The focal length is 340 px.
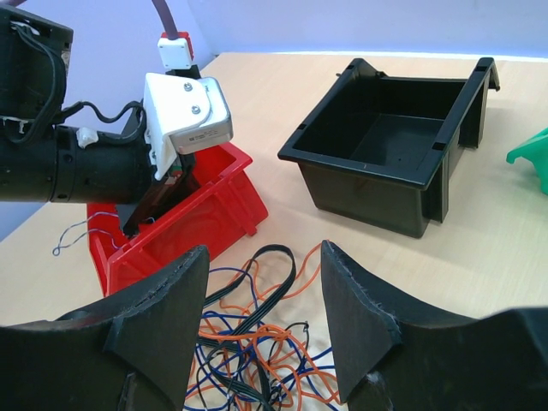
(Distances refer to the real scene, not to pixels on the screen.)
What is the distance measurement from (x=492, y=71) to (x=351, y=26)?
25.9cm

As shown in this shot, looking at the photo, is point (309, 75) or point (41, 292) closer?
point (41, 292)

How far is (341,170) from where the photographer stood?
0.791 feet

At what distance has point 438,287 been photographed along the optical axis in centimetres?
23.9

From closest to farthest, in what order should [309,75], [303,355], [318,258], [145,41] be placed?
[303,355]
[318,258]
[309,75]
[145,41]

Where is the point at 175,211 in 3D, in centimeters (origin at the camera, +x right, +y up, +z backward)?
(-8.0, -0.3, -26.7)

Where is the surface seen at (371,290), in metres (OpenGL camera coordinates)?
(0.026, -0.022, -0.091)

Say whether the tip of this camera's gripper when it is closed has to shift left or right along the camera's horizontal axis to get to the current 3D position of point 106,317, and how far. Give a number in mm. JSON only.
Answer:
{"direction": "left", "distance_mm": 31}

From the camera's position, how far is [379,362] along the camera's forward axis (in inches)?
2.52

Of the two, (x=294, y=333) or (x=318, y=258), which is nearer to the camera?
(x=294, y=333)

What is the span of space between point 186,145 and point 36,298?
30.9 cm

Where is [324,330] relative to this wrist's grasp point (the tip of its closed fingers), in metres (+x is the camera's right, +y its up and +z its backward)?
(0.041, -0.071, -0.099)

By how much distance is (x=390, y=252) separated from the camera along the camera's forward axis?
270 millimetres

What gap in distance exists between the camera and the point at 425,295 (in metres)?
0.24

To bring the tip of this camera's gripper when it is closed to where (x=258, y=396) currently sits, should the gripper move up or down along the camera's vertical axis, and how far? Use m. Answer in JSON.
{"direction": "down", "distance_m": 0.100}

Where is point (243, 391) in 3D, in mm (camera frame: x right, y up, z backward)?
(-21, -119, -217)

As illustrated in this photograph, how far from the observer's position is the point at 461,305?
226 millimetres

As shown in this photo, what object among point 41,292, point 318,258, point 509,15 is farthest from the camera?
point 41,292

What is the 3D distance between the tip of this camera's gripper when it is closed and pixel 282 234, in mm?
172

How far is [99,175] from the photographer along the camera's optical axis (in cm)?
24.1

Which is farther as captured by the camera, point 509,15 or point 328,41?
point 328,41

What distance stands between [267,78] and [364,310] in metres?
0.52

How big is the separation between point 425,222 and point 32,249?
49.5 centimetres

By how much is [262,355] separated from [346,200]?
0.14 meters

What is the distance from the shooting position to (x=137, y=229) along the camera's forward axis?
0.29 meters

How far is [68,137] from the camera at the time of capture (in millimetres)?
229

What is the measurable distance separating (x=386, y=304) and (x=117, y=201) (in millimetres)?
239
